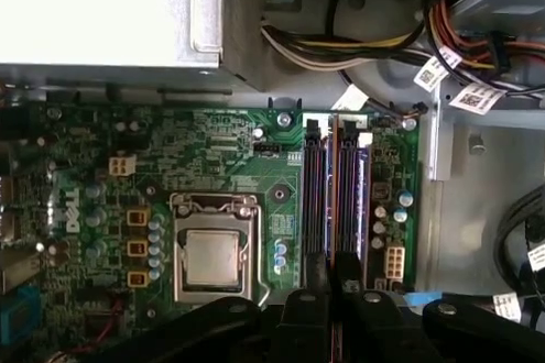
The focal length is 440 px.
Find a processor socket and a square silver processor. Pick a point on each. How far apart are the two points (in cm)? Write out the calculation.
Processor socket: pixel (217, 227), depth: about 25.2 cm
Square silver processor: pixel (210, 249), depth: about 25.3 cm
Offset across the image: about 1.4 cm
Depth offset = 25.3 - 25.2 = 0.1 cm
Straight-line distance = sqrt(offset across the image^2 + depth offset^2) = sqrt(1.4^2 + 0.1^2) = 1.4 cm
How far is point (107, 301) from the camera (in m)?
0.260
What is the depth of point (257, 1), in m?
0.206
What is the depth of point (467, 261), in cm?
27.8
